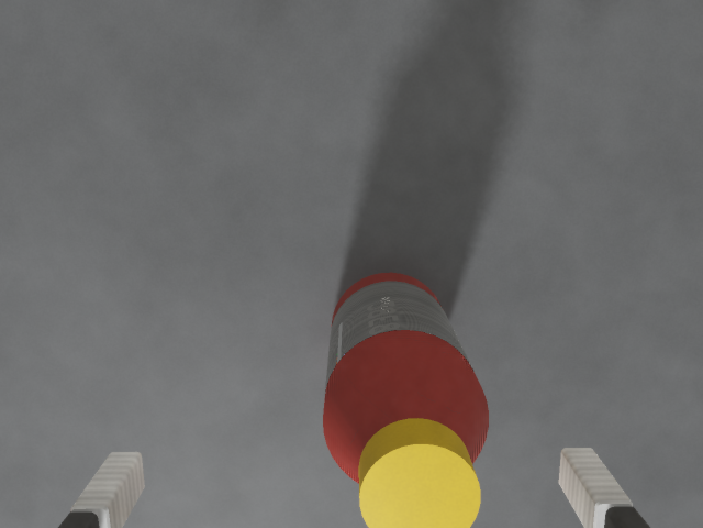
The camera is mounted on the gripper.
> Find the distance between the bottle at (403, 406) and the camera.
16.3 centimetres.
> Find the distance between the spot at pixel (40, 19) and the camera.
24.2 centimetres.
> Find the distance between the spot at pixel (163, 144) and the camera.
25.3 centimetres.
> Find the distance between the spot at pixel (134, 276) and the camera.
26.6 centimetres.
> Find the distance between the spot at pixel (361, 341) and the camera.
19.3 centimetres.
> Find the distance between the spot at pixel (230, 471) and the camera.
28.8 centimetres.
